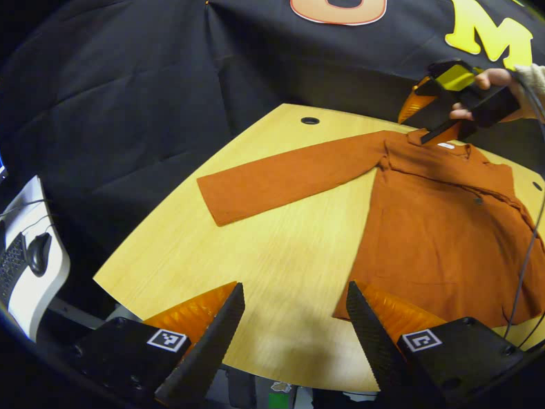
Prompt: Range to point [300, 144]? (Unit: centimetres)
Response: 47.3

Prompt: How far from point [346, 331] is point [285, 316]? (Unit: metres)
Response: 0.068

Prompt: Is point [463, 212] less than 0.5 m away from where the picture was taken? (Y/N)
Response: Y.

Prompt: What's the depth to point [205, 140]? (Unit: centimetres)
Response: 74.6

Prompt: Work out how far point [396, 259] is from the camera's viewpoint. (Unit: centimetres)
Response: 24.6

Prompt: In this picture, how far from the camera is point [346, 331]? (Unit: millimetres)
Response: 188

